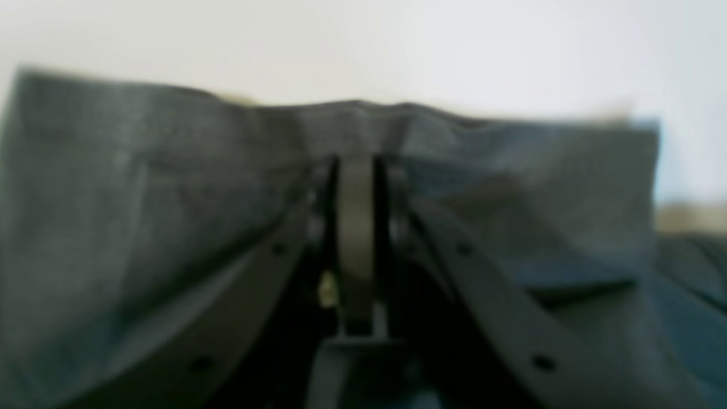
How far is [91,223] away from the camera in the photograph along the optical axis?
4.53 inches

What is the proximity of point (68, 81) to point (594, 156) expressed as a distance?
0.458ft

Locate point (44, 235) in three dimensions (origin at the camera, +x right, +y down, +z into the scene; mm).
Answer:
(-86, 8, 115)

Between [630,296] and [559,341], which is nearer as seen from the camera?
[559,341]

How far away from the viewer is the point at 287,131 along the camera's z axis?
11.2cm

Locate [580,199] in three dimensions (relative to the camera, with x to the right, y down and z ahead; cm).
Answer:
(6.1, -0.1, 12.1)

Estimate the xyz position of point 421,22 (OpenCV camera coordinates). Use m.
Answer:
(0.015, -0.046, 0.108)

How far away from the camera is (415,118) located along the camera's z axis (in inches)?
4.43

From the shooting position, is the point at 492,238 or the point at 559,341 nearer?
the point at 559,341

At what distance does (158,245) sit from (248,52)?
2.23 inches

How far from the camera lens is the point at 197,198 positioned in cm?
11.5

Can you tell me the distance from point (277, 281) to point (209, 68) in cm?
6.3

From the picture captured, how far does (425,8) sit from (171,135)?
0.072m

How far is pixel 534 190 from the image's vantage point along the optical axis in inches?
4.73

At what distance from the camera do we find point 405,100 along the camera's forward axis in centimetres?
11.4

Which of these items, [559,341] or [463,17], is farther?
[463,17]

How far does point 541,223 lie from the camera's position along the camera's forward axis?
0.121 metres

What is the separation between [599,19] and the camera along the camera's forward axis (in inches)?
4.34

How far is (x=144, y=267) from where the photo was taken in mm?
117

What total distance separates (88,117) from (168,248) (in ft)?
0.126

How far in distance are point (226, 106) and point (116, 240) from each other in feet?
0.156
